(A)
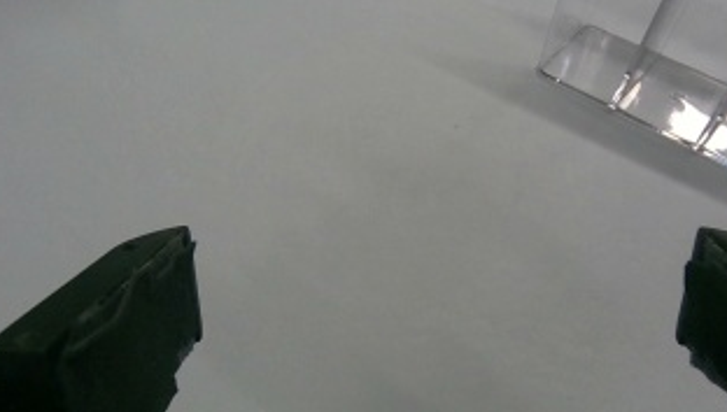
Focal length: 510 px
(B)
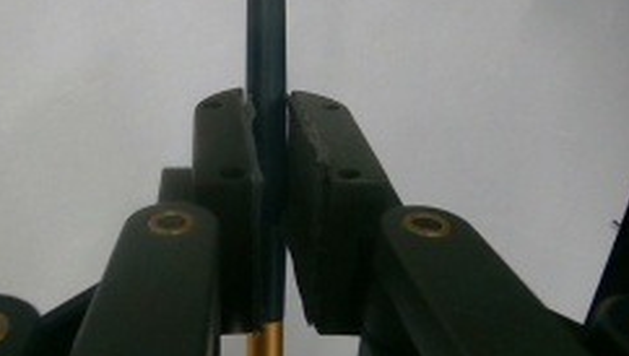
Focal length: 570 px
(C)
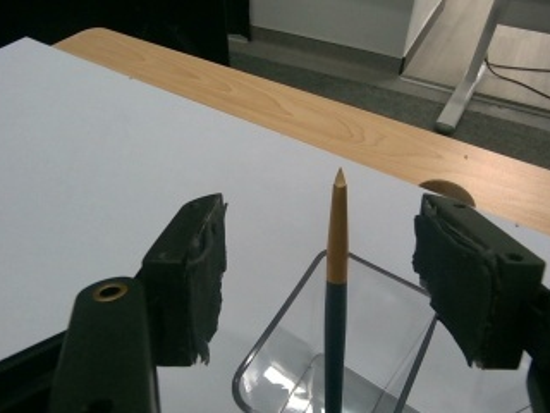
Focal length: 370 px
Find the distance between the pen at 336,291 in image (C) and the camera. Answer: Maybe 13.2 cm.
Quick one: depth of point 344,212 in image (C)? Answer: Roughly 11.9 cm.
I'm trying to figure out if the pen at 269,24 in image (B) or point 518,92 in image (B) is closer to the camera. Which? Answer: That's the pen at 269,24 in image (B).
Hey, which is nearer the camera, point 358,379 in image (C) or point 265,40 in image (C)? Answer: Closer: point 358,379 in image (C)
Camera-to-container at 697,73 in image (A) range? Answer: Looks like 20.3 cm.
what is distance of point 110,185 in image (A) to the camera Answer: Close to 21.7 cm.
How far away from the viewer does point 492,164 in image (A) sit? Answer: Looks like 22.0 cm.
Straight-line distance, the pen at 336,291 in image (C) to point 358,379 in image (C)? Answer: Looks like 9.4 cm.
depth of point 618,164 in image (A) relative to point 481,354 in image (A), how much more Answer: Roughly 5.0 cm.
